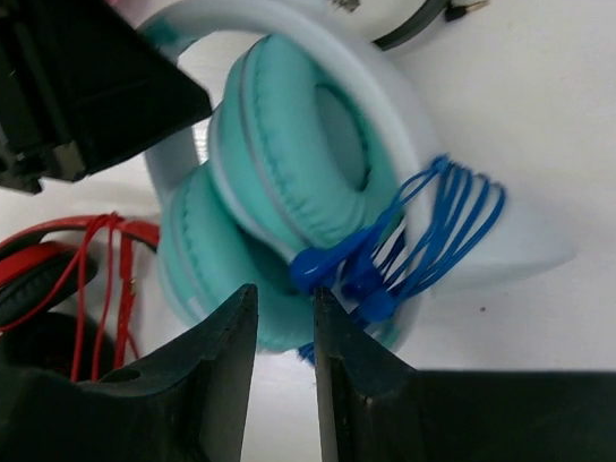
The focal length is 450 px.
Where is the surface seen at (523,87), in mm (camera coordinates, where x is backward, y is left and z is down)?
(-284, -137, -91)

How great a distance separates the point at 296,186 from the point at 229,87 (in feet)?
0.15

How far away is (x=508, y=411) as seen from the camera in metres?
0.03

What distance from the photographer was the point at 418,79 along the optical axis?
29.7cm

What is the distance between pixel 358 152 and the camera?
17.7cm

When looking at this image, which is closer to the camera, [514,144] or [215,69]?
[514,144]

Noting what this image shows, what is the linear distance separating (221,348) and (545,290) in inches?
10.56

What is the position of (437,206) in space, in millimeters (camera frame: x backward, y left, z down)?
(-155, -45, -8)

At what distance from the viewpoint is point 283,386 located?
337mm

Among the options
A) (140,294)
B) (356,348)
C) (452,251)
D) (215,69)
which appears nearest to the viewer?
(356,348)

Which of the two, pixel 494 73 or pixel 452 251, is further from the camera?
pixel 494 73

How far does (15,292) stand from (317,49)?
0.844 ft

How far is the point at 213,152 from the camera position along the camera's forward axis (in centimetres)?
16.8

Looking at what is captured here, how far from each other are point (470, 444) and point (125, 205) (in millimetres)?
356

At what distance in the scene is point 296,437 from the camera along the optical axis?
0.34 m

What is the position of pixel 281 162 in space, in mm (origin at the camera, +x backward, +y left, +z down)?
(-154, 9, -24)

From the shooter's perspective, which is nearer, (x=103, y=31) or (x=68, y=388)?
(x=68, y=388)

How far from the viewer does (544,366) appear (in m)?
0.30

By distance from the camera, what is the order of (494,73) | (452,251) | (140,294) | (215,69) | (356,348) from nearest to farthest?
(356,348)
(452,251)
(494,73)
(215,69)
(140,294)

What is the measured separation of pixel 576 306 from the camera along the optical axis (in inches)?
11.44

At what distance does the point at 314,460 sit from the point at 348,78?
0.30 m

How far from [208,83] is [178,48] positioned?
146 millimetres

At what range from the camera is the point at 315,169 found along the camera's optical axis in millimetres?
158
